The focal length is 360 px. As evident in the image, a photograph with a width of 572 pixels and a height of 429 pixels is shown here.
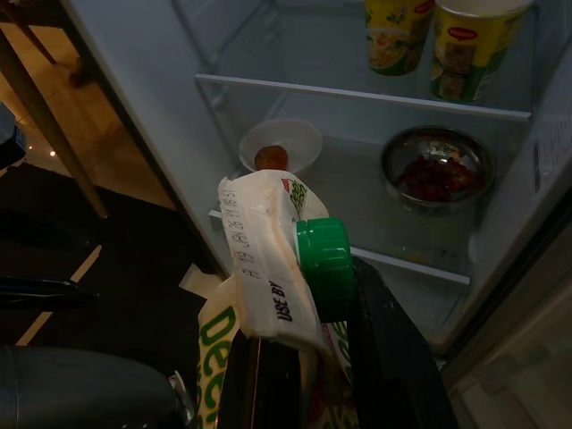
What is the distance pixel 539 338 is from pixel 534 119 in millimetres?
222

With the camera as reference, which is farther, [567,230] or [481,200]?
[481,200]

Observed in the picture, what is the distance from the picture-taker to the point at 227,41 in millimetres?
590

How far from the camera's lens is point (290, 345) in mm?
69

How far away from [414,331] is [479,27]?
36.4 centimetres

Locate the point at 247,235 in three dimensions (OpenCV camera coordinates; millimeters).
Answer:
(-9, 7, 81)

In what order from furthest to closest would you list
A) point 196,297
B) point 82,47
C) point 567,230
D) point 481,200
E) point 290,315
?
point 196,297 > point 481,200 > point 82,47 > point 567,230 > point 290,315

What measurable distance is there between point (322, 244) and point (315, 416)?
0.139 ft

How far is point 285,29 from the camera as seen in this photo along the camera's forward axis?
27.18 inches

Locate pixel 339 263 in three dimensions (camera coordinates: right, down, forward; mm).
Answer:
(12, 13, 83)

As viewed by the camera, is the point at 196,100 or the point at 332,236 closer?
the point at 332,236

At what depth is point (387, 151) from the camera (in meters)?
0.572

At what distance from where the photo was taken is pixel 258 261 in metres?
0.076

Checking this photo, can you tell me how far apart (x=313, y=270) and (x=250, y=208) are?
0.022m

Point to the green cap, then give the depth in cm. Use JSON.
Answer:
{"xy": [323, 267], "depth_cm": 8.2}

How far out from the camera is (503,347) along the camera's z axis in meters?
0.360

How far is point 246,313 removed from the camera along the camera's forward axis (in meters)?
0.068

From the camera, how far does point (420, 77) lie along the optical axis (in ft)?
1.471
